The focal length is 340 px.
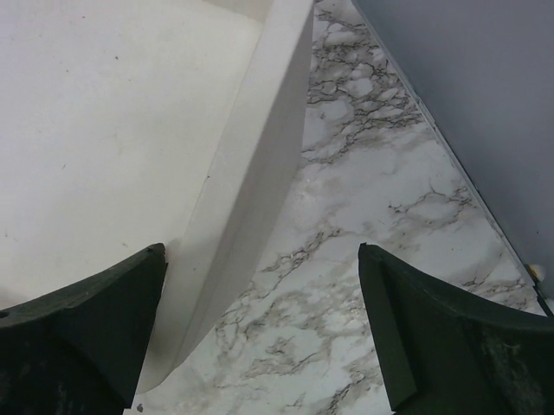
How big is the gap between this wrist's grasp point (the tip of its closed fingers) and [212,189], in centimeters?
3.9

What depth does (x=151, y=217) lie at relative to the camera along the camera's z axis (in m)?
0.175

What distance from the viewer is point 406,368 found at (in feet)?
0.317

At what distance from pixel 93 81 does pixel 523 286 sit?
0.453 metres

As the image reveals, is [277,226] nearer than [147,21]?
No

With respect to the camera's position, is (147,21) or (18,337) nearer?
(18,337)

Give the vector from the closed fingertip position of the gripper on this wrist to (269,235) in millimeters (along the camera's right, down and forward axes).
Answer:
(-6, 10, 244)

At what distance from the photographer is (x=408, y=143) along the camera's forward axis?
397mm

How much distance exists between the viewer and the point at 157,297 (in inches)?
5.16

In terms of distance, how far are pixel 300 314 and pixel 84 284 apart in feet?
1.024

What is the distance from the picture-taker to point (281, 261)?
392 mm

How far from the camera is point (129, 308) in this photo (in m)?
0.108

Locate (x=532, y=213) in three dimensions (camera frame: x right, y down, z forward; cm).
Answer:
(26.9, 0.3, 35.6)

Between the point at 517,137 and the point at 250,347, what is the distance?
0.351m

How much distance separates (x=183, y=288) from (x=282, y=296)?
0.274 meters

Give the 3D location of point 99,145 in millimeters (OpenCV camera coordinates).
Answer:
(-95, -34, 178)

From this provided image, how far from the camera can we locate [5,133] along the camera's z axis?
177mm

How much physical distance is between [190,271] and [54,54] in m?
0.148

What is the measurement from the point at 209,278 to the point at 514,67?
30.7cm

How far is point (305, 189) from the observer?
0.397 meters

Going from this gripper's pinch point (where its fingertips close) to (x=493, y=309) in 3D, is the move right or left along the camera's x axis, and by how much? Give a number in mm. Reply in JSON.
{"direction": "right", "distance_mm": 54}

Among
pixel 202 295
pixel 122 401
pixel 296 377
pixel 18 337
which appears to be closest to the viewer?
pixel 18 337

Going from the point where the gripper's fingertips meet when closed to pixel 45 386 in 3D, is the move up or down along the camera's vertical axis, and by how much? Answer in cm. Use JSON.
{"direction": "down", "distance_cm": 1.7}

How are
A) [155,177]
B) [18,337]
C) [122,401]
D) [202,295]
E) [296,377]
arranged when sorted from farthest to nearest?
1. [296,377]
2. [155,177]
3. [202,295]
4. [122,401]
5. [18,337]

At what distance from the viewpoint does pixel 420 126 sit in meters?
0.399

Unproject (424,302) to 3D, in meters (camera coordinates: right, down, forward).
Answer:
(0.036, 0.023, 0.084)

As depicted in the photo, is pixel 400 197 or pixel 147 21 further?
pixel 400 197
